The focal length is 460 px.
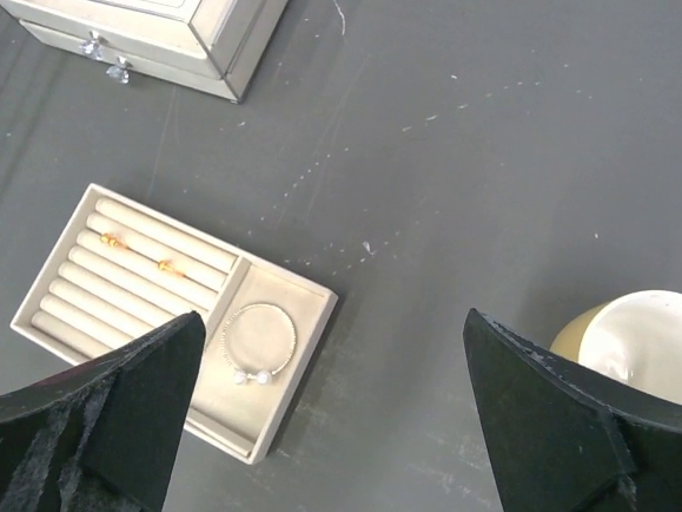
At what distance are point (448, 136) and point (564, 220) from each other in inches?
4.41

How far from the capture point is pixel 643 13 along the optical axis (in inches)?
14.76

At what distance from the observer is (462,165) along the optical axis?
0.37 m

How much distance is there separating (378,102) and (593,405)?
351 mm

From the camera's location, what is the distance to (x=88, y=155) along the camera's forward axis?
426 millimetres

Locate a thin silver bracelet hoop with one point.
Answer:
(258, 342)

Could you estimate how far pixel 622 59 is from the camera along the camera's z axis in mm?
368

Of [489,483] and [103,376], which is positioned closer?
[103,376]

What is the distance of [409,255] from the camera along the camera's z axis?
1.173 feet

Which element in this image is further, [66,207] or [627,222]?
[66,207]

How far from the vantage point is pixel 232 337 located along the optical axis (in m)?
0.36

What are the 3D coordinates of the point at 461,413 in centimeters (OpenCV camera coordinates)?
(8.5, 11.2, 32.4)

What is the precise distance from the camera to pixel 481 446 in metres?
0.32

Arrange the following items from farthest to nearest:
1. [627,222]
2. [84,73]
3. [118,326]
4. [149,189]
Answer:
[84,73] > [149,189] > [118,326] > [627,222]

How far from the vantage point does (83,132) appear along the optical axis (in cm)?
43.3

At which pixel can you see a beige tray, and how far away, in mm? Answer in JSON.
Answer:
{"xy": [80, 308], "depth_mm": 375}

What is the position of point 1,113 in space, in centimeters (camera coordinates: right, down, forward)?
(-33.4, -14.0, 45.3)

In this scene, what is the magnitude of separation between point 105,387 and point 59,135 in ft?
1.43

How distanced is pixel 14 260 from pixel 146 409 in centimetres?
39.4
